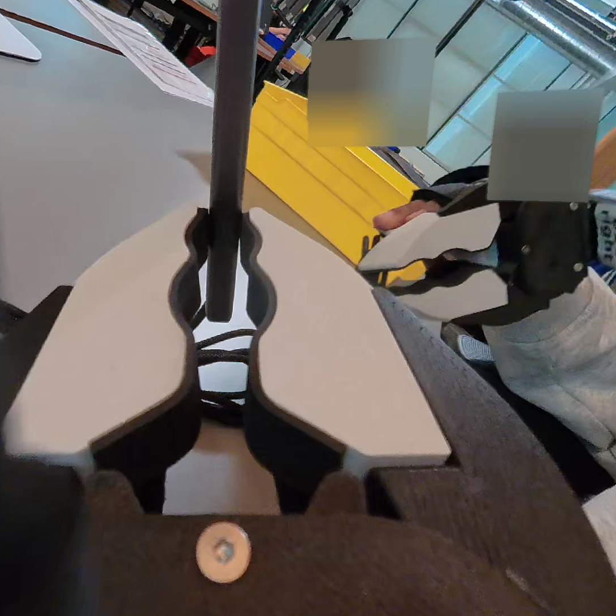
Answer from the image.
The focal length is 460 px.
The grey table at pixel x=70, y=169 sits 0.291 m from the camera.
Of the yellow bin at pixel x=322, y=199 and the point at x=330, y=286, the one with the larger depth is the yellow bin at pixel x=322, y=199.
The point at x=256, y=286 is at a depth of 0.100 m.
